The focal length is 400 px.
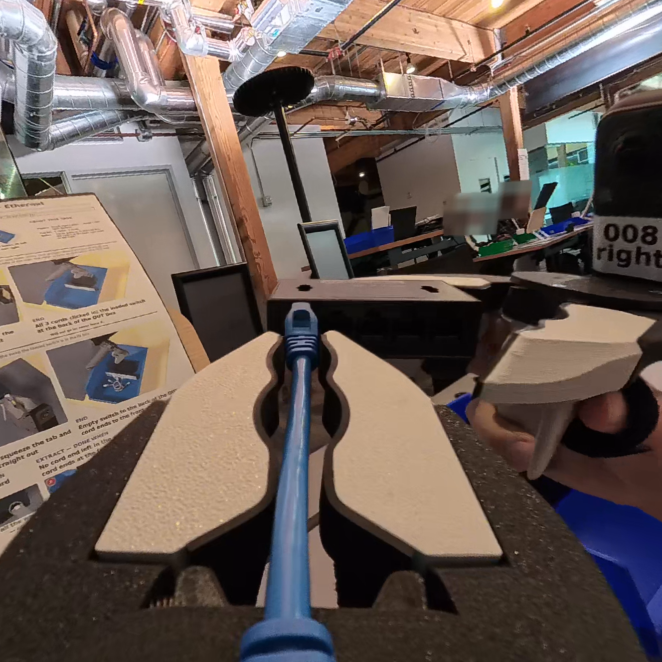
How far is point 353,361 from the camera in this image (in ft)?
0.37

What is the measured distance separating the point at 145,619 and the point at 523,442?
0.586 feet

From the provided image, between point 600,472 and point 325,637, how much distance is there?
8.21 inches

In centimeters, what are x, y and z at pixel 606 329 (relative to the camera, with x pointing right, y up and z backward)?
(8.9, -0.1, -13.9)

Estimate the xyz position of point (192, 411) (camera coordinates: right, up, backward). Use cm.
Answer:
(-3.2, -1.9, -8.8)

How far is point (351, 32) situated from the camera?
4198 millimetres

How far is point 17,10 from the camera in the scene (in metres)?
2.10

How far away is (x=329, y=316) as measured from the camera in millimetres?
158

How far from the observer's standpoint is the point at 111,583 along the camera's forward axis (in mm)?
54

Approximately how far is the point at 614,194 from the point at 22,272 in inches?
21.33

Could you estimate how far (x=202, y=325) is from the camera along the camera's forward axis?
0.96 m

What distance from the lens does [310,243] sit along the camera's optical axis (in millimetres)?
1020

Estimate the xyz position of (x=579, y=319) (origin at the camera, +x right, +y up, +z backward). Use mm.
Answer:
(84, 3, -145)

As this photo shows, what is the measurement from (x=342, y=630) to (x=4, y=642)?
0.144 feet

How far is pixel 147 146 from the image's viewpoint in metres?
4.02

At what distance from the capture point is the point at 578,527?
1.414 ft

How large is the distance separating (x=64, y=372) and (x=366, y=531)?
44.8 centimetres
